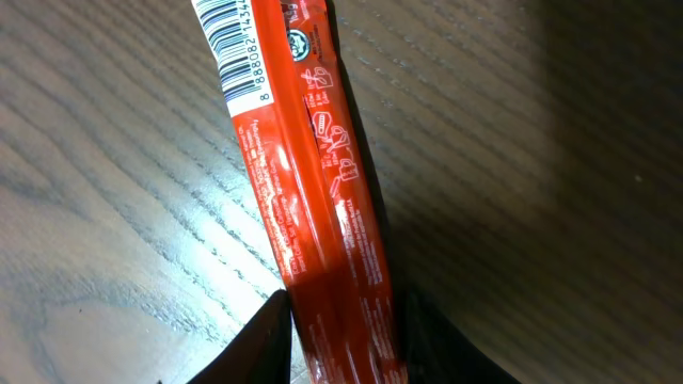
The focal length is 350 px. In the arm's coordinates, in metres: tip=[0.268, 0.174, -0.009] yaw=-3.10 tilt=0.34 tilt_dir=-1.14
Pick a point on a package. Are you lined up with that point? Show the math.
Package: pixel (269, 37)
Where the gripper would land: (337, 317)
Error right in the image ≈ -0.016 m
Error up in the image ≈ 0.072 m
Image right, in the arm's axes = (cos(yaw), sin(yaw)) = (cos(-3.10), sin(-3.10)) = (-0.999, -0.042)
Image up, in the arm's axes = (-sin(yaw), cos(yaw)) = (0.042, -0.999)
Move = error right · image right + error up · image up = -0.016 · (-0.999, -0.042) + 0.072 · (0.042, -0.999) = (0.019, -0.071) m
New position = tip + move = (0.268, 0.174) + (0.019, -0.071) = (0.287, 0.103) m
Length of the move = √(0.019² + (-0.071)²) = 0.073 m
Lined up (within 0.02 m)? 0.073 ≥ 0.02, so no
